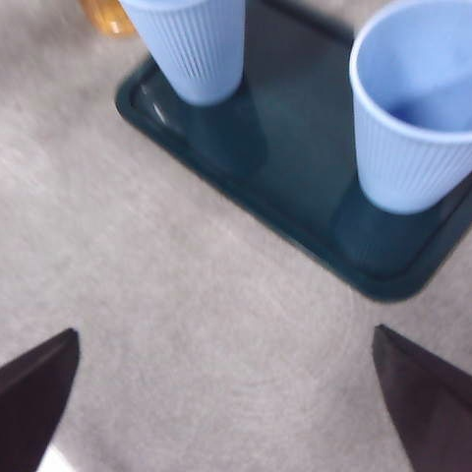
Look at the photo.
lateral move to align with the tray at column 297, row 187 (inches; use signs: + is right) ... +1.9
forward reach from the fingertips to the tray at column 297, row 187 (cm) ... 19.3
